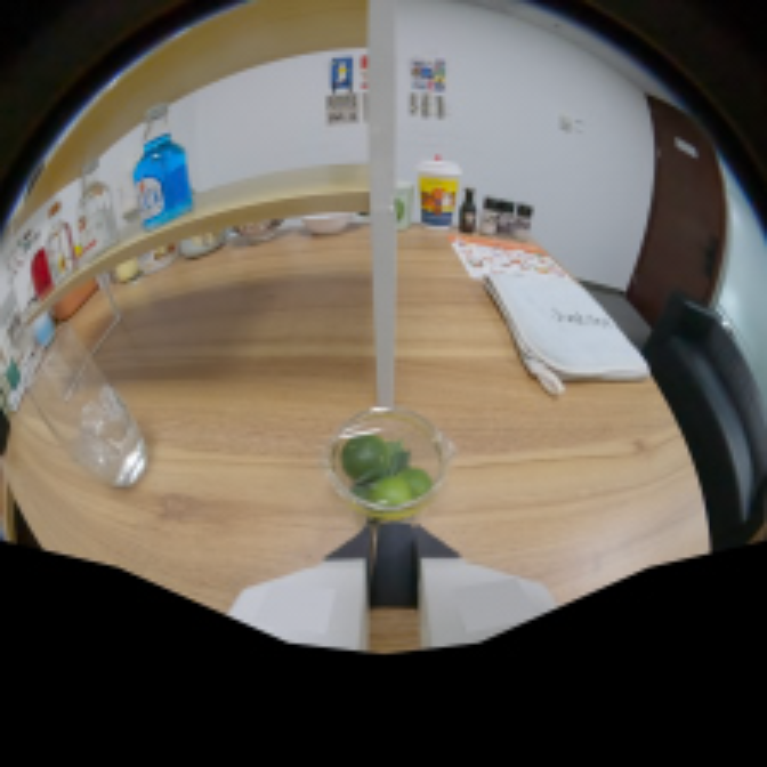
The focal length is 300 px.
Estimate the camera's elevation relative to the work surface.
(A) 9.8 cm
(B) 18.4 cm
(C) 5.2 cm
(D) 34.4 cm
(B)
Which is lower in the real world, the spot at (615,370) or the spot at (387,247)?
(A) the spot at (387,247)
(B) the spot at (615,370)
(B)
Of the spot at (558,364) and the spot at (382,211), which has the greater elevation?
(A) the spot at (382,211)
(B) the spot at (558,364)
(A)
